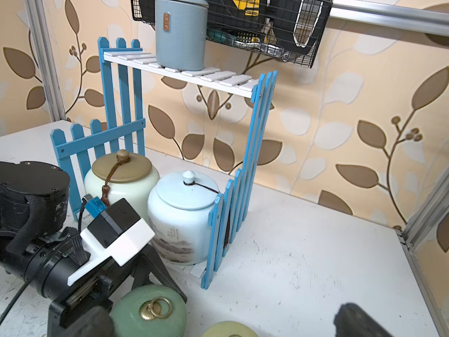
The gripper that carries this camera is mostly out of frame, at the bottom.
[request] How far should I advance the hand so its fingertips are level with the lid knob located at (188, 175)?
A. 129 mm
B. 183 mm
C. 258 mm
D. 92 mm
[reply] C. 258 mm
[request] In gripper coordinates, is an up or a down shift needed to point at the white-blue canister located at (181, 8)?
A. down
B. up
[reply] B. up
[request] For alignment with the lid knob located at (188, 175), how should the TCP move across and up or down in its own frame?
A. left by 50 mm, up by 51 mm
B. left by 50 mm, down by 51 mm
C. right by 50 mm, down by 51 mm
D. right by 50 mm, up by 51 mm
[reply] B. left by 50 mm, down by 51 mm
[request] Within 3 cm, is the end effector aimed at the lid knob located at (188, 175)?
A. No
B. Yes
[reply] A. No
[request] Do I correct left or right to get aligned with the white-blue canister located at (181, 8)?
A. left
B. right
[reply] A. left
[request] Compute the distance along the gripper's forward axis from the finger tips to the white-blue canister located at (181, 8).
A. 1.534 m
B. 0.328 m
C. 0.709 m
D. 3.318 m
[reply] B. 0.328 m
